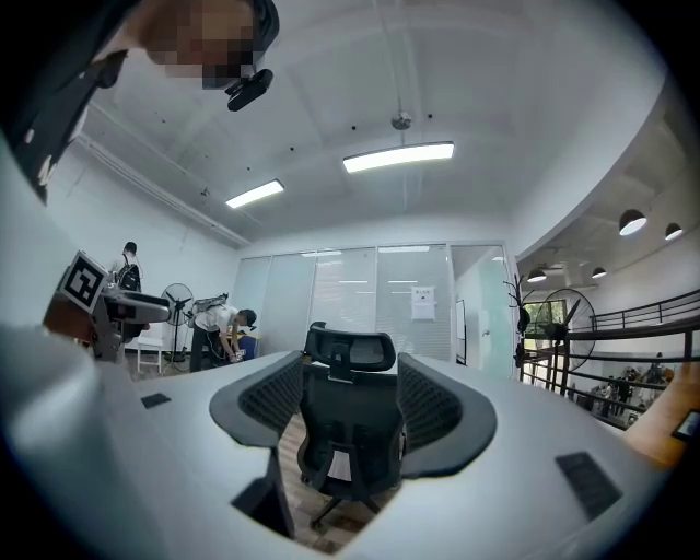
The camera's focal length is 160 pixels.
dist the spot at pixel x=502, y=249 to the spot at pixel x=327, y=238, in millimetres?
Close to 2795 mm.
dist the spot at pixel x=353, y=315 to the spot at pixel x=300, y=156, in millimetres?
Close to 2612 mm.
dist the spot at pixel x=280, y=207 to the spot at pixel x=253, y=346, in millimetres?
Close to 2766 mm.
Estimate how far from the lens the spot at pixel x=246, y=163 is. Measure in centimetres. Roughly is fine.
Looks like 227 cm.
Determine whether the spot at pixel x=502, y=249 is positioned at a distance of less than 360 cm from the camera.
yes
